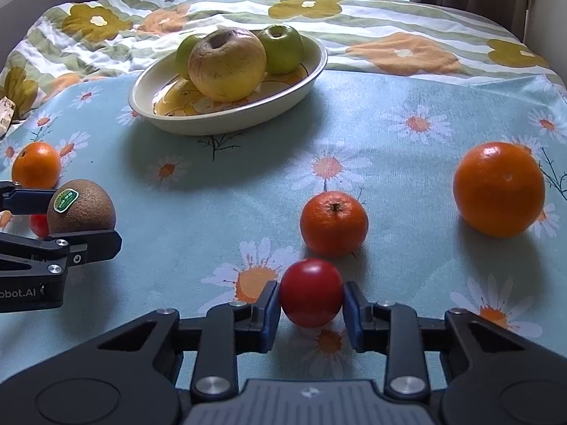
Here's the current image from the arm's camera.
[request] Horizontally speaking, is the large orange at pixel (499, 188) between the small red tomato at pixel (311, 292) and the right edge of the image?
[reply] yes
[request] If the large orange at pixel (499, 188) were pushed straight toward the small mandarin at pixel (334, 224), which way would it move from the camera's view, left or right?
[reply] left
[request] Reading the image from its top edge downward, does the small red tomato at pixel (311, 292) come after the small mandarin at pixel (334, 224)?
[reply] yes
